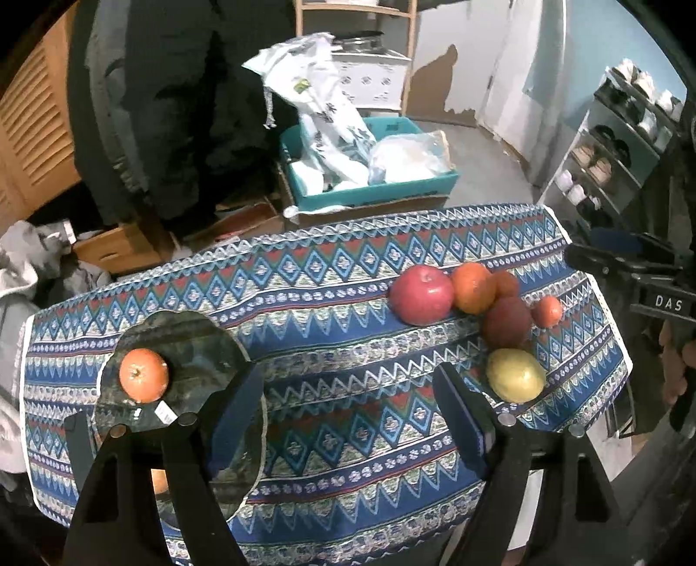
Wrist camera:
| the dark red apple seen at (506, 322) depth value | 27.5 cm |
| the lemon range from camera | 23.7 cm |
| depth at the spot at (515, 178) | 116.9 cm |
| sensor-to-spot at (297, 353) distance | 27.1 cm |
